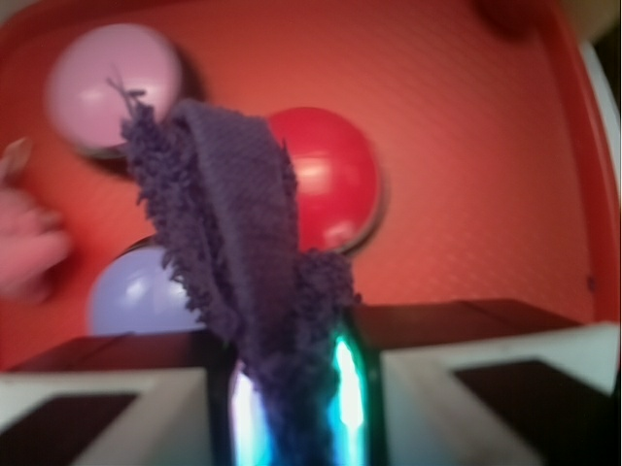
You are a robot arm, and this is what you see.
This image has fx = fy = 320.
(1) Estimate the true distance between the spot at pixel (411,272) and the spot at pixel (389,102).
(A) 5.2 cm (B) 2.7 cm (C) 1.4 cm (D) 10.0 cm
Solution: (D) 10.0 cm
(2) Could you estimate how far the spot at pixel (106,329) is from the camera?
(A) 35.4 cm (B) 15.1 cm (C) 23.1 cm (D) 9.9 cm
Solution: (B) 15.1 cm
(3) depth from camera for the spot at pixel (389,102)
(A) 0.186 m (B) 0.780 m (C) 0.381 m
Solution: (A) 0.186 m
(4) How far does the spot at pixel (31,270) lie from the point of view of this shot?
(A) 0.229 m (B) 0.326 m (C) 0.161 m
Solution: (C) 0.161 m
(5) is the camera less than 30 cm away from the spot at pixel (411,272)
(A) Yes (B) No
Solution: (A) Yes
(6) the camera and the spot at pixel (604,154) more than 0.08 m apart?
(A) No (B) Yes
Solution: (B) Yes
